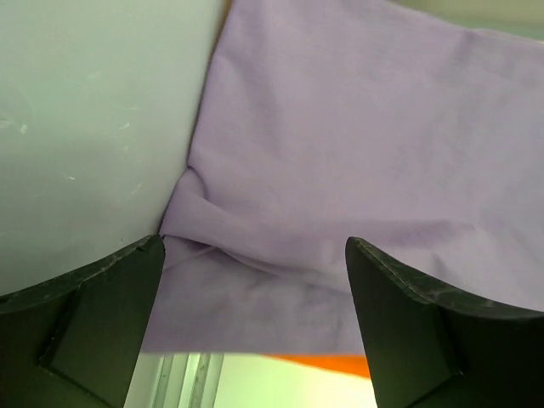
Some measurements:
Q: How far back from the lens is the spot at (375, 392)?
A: 11.2 cm.
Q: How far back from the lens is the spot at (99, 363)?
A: 9.6 cm.
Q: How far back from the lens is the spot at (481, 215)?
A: 23.6 cm.
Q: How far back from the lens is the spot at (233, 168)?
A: 23.1 cm.
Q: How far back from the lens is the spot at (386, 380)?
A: 10.1 cm.
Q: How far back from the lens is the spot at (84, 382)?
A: 8.8 cm.
